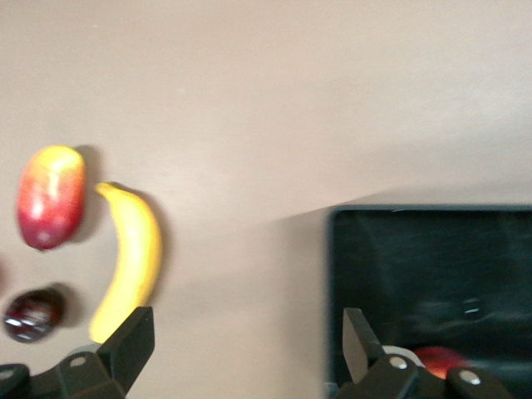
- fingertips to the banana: 134 mm to the left, then 23 mm up, then 188 mm forward
